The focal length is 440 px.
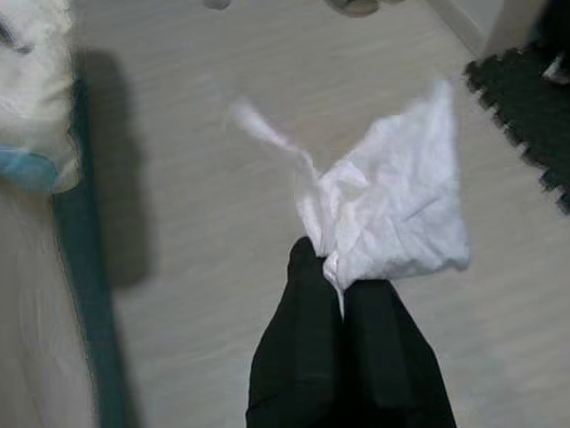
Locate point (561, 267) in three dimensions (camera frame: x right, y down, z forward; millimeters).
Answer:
(512, 100, 802)

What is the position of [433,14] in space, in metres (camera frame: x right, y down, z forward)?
(0.374, -0.502, 1.086)

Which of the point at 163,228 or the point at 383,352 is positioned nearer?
the point at 383,352

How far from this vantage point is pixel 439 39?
1059 mm

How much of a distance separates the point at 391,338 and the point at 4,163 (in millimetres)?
552

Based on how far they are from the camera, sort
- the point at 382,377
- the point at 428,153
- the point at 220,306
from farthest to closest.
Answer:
the point at 220,306
the point at 428,153
the point at 382,377

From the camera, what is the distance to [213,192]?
947 mm

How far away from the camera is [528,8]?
887mm

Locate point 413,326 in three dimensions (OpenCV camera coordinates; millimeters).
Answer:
(21, 18, 72)

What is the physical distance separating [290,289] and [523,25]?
3.553 ft

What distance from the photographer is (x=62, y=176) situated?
0.551 metres

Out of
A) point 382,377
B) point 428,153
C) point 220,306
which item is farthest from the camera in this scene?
point 220,306

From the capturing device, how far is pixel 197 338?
2.746 feet

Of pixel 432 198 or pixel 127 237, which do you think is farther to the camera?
pixel 127 237

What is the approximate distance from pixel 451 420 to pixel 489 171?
0.909 metres

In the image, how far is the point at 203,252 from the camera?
2.932 ft

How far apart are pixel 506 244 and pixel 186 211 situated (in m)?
0.639

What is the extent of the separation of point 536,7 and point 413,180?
1041mm

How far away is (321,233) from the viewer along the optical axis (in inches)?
3.39

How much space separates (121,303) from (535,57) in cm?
101.0

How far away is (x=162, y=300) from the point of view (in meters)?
0.864

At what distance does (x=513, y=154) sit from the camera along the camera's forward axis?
875 mm

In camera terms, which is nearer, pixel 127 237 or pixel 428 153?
pixel 428 153
